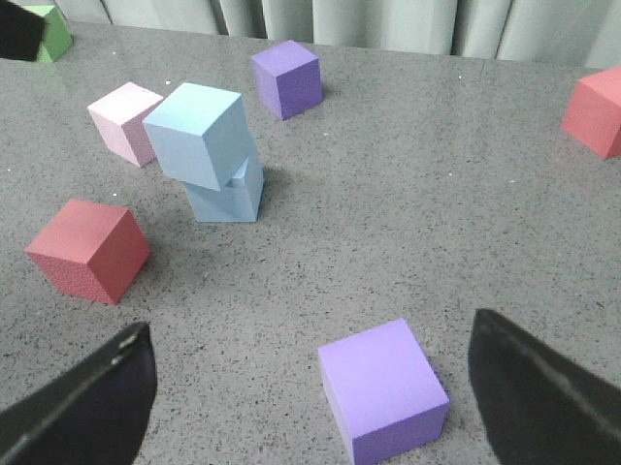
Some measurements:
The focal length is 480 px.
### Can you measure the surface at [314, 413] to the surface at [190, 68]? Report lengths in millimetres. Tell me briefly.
About 521mm.

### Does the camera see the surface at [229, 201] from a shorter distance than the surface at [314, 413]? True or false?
false

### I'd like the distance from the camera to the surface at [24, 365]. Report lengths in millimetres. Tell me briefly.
About 385mm.

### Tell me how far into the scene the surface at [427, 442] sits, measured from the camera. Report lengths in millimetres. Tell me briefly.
Maybe 318mm.

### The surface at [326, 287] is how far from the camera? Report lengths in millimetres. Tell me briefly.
About 410mm from the camera.

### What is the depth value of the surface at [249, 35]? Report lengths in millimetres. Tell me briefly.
Around 757mm.

